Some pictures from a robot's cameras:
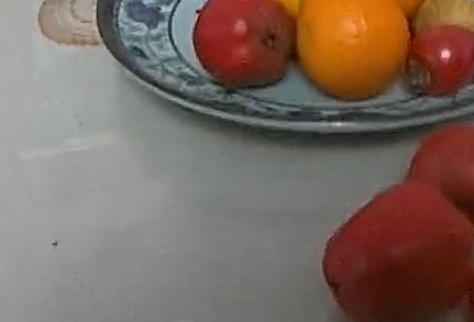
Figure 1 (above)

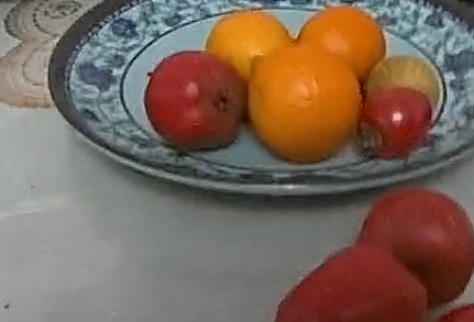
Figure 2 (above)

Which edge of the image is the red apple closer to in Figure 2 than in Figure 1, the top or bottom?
Bottom.
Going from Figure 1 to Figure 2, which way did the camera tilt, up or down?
Up.
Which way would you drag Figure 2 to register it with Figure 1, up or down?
Up.
